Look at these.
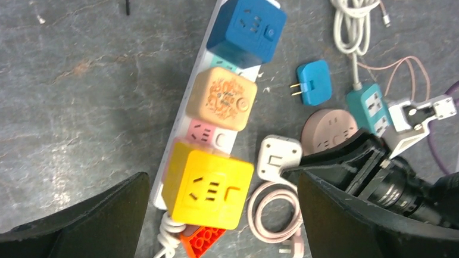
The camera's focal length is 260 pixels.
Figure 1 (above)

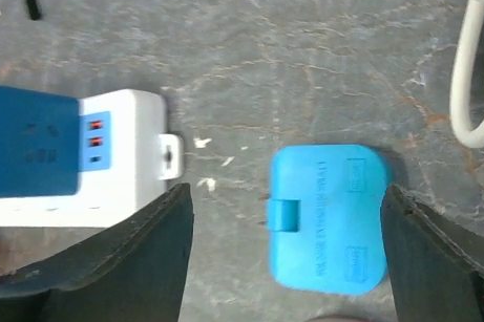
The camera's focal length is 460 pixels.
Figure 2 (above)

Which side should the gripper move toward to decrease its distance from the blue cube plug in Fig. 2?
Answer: Left
